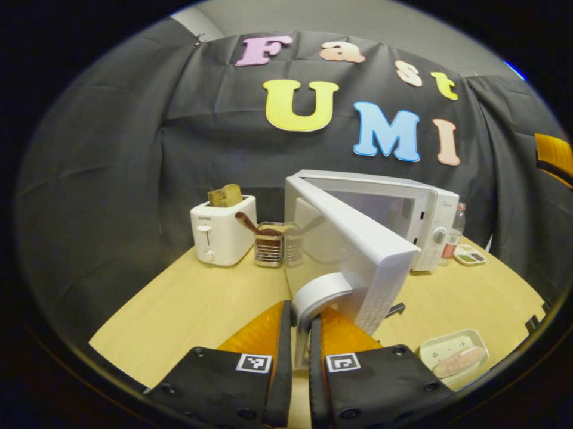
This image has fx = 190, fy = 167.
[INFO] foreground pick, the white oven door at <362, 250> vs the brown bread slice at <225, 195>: white oven door
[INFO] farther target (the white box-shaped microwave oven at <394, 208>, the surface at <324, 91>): surface at <324, 91>
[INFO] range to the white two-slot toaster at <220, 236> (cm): 46
